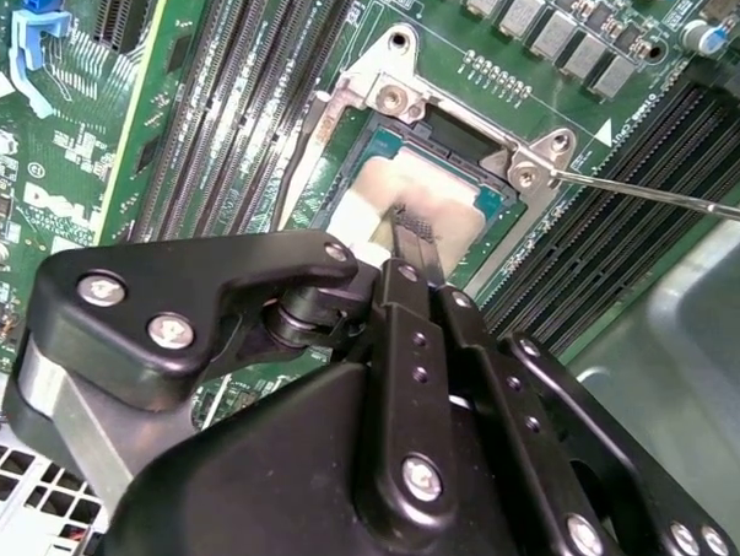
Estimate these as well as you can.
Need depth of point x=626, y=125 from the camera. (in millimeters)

~141 millimeters

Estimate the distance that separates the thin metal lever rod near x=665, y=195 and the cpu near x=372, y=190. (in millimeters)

~76 millimeters

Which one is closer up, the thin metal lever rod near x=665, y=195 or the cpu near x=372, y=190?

the thin metal lever rod

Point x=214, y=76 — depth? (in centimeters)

~13.4 centimeters

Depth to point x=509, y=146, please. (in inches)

~5.6 inches

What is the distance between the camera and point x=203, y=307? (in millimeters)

~79 millimeters

